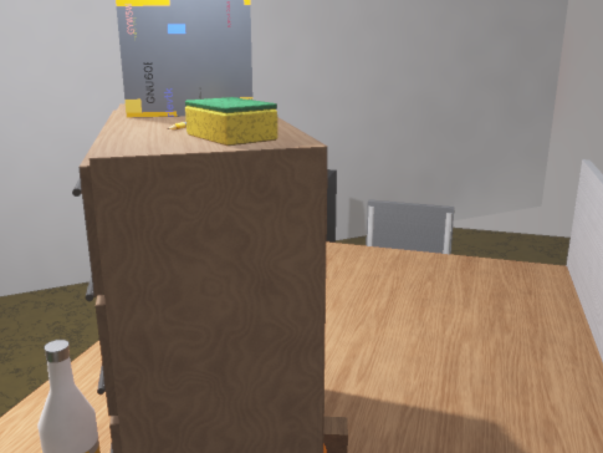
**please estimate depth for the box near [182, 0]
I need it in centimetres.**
77.0cm

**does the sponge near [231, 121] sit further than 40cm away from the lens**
yes

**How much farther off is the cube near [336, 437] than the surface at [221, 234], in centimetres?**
40.1cm

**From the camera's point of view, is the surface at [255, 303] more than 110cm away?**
no

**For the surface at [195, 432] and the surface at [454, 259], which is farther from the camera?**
the surface at [454, 259]

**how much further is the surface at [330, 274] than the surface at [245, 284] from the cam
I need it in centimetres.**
116.6cm

